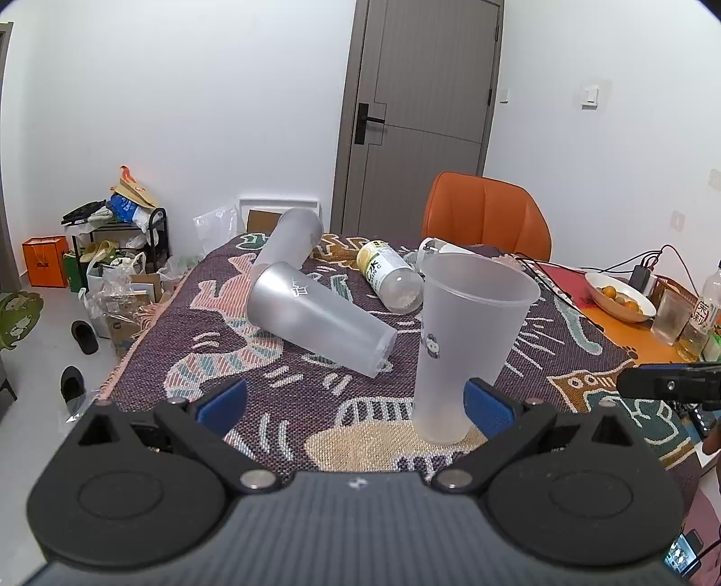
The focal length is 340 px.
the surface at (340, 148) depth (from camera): 162 cm
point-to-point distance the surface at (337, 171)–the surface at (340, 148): 12 cm
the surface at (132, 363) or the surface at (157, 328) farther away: the surface at (157, 328)
